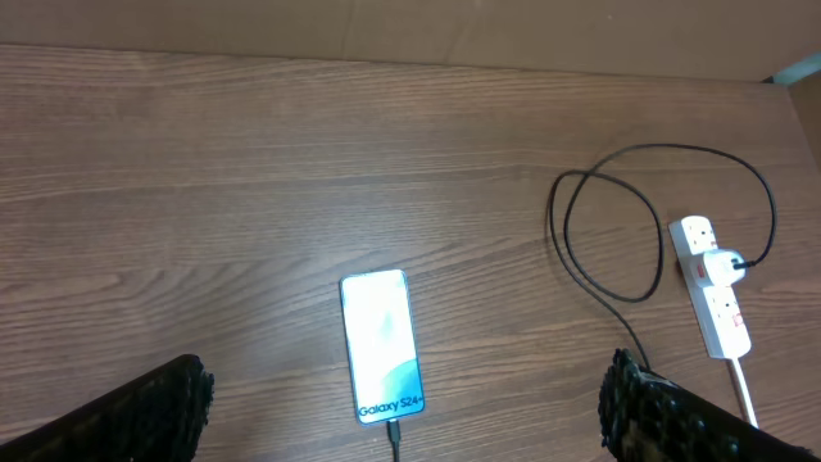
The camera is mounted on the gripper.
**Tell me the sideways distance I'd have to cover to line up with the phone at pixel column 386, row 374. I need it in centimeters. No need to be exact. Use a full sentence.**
Measured left/right from the fingertips, the phone at pixel column 386, row 374 sits 3 cm left.

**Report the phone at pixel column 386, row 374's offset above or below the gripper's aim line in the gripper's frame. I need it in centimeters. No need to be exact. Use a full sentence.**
In the end effector's frame, the vertical correction needed to align with the phone at pixel column 386, row 374 is 27 cm down.

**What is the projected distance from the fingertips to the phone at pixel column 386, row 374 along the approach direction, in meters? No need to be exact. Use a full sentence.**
Counting only the direction the gripper points, the phone at pixel column 386, row 374 is ahead of the jaw tips by 0.27 m.

